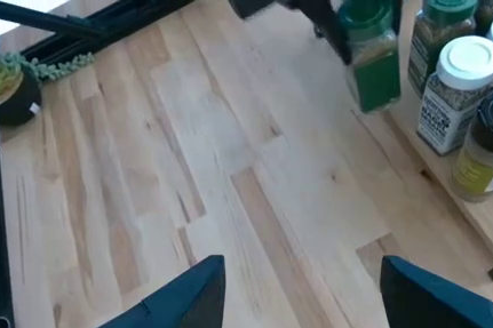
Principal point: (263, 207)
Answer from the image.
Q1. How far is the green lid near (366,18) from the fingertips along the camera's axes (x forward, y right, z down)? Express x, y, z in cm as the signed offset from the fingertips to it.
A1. (18.4, 6.6, -16.8)

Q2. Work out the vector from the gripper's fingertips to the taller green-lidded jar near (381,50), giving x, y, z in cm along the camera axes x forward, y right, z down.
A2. (20.6, 8.4, -15.2)

